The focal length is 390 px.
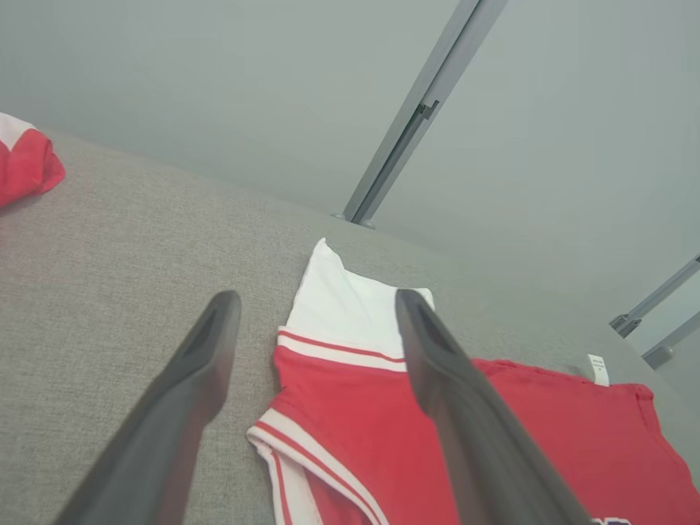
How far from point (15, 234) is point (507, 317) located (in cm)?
45.7

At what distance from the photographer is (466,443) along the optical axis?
0.066 meters

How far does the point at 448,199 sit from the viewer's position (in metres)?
0.825

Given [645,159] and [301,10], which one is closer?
[301,10]

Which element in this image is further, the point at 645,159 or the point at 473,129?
the point at 645,159

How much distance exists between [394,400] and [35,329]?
0.689ft

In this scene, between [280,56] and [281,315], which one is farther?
[280,56]

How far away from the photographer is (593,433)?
1.107 ft

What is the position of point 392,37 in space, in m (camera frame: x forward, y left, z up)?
(0.607, -0.064, 0.344)

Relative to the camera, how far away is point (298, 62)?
0.593 meters

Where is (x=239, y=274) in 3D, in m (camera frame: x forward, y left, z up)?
(0.287, 0.082, -0.009)

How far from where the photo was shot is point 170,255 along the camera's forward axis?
10.54 inches

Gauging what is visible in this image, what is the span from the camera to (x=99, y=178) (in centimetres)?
30.7

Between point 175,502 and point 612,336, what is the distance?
711 millimetres

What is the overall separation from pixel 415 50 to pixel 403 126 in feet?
0.404

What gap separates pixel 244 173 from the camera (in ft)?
2.226

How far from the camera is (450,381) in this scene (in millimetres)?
75

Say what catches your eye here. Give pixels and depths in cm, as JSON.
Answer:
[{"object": "white sleeve", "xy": [348, 311], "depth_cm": 29.9}]
